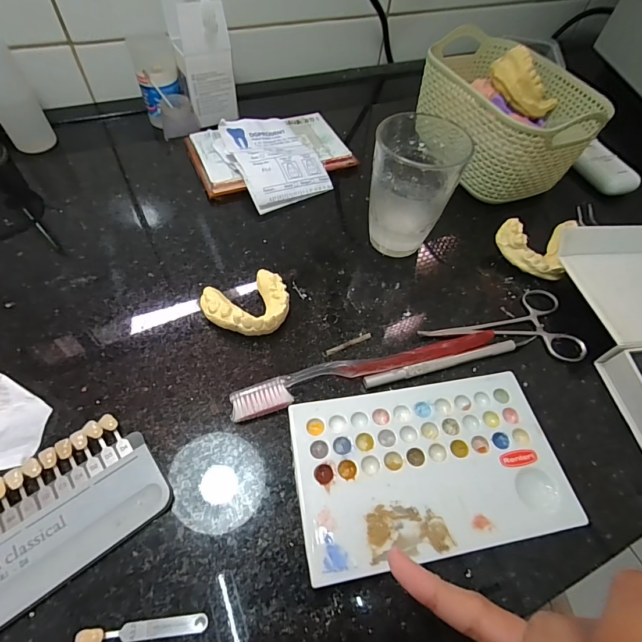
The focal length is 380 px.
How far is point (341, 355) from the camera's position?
10.53 inches

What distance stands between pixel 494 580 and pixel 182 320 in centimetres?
24.9

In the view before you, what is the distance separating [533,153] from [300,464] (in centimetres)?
30.9

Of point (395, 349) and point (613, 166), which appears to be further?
point (613, 166)

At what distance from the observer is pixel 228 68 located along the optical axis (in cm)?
41.0

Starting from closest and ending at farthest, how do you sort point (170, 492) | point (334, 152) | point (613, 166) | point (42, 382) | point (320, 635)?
point (320, 635) < point (170, 492) < point (42, 382) < point (334, 152) < point (613, 166)

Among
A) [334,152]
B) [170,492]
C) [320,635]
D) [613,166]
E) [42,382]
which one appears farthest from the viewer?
[613,166]

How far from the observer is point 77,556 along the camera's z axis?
18.9cm

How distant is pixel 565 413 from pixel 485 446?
7.1 centimetres

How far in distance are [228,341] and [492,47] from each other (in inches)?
16.42

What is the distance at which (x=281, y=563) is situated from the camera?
19.7 centimetres

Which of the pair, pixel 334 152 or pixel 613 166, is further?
pixel 613 166

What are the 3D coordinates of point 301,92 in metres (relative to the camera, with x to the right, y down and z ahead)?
(-0.027, -0.320, 0.528)

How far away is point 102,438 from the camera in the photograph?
0.219 metres

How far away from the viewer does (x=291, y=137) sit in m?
0.386

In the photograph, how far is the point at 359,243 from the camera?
1.085 feet

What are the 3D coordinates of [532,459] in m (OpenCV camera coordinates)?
(0.125, 0.082, 0.224)

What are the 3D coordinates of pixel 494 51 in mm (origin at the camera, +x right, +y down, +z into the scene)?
(185, -288, 404)

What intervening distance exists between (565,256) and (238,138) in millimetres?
308

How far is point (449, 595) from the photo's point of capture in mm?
146

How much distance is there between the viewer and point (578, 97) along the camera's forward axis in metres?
0.356

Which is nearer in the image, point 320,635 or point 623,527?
point 320,635

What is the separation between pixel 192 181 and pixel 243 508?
11.59 inches
